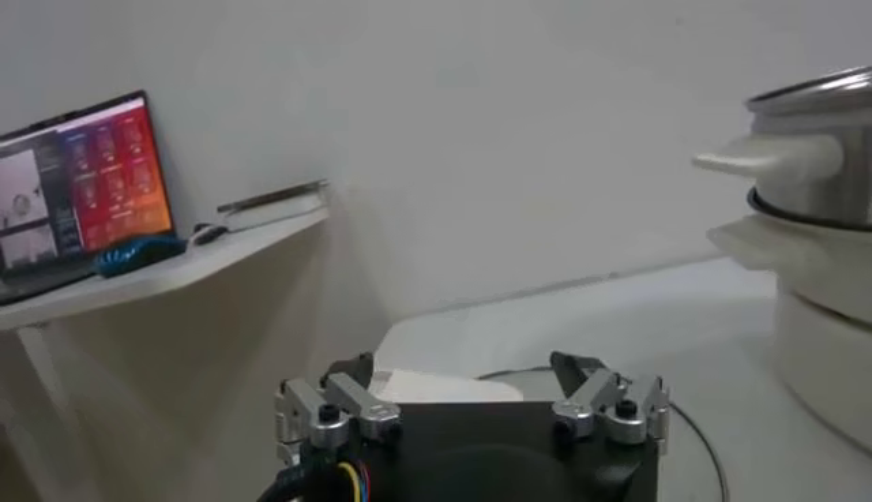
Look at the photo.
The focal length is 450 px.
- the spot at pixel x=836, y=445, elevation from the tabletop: 0.000 metres.
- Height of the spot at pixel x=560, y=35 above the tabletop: 0.348 metres.
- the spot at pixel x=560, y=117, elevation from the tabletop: 0.243 metres.
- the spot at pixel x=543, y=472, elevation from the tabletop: 0.165 metres.
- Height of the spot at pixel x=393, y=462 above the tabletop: 0.172 metres.
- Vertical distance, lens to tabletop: 0.250 metres.
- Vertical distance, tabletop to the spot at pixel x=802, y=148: 0.199 metres.
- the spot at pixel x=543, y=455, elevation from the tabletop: 0.164 metres.
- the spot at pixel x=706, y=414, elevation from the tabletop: 0.000 metres.
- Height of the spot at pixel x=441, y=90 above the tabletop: 0.325 metres.
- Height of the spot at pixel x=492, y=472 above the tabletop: 0.168 metres.
